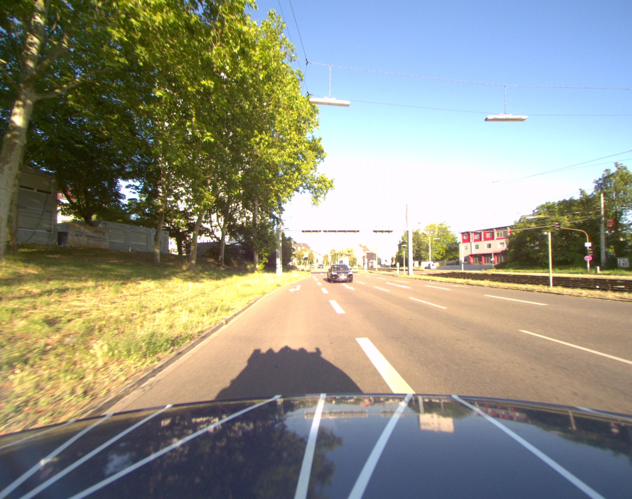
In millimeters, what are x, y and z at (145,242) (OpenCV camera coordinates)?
(-18206, -640, 28004)

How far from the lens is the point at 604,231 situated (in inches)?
1440

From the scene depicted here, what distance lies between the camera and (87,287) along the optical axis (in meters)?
9.68

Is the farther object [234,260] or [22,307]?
[234,260]

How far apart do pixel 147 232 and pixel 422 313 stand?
97.6 feet

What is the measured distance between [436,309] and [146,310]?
32.7 ft

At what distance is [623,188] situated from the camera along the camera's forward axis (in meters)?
33.8

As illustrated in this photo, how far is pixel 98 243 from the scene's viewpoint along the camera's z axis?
74.5 feet

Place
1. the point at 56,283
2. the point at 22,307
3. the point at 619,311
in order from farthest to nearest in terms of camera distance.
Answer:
the point at 56,283
the point at 619,311
the point at 22,307

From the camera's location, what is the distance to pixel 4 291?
7.45 meters

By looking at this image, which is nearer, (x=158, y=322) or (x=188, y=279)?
(x=158, y=322)

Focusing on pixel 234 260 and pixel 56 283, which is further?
pixel 234 260

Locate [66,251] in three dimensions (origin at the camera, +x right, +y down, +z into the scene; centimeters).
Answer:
(-1804, 23, 1912)

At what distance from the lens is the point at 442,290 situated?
14.8m

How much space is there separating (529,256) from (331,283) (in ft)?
160

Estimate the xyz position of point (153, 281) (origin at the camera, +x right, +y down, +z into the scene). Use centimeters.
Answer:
(-848, 168, 1351)

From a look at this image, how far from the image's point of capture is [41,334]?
5041 mm

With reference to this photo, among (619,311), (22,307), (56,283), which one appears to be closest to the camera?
(22,307)

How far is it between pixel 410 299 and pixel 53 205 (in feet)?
87.6

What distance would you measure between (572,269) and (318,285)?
4139 cm

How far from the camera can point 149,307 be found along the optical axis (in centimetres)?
902

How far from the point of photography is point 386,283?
2029 cm

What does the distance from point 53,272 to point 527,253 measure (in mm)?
66982
